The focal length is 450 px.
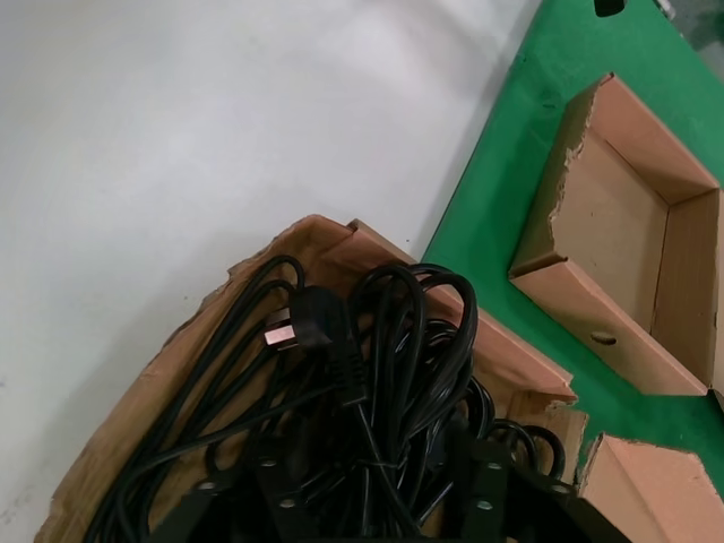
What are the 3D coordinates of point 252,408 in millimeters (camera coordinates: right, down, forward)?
(-58, 71, 232)

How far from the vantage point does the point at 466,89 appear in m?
0.42

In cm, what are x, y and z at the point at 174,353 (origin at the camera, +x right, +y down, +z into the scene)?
(-8.8, 3.7, 20.4)

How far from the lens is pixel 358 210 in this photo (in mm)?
317

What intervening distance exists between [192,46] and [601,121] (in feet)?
1.31

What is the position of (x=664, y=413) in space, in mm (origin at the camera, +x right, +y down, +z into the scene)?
(268, 125, 392)

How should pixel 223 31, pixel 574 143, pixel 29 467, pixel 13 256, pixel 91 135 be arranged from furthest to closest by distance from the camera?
1. pixel 574 143
2. pixel 223 31
3. pixel 91 135
4. pixel 13 256
5. pixel 29 467

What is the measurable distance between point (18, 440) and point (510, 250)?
0.33 meters

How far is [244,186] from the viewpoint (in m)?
0.28

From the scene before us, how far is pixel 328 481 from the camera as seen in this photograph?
216mm

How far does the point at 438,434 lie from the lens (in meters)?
0.26

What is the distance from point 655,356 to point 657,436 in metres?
0.10

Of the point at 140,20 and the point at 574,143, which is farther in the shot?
the point at 574,143

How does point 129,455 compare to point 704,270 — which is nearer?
point 129,455

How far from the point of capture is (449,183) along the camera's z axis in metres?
0.37

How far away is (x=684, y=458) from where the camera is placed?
10.98 inches

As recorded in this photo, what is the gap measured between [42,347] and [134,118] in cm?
13.9

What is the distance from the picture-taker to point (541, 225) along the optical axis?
1.122 feet

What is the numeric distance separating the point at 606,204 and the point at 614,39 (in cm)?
27.4

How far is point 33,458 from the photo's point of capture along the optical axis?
193 millimetres

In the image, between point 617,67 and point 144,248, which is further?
point 617,67

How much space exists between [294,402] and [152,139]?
0.575ft

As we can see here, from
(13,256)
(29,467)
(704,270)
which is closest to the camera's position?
(29,467)
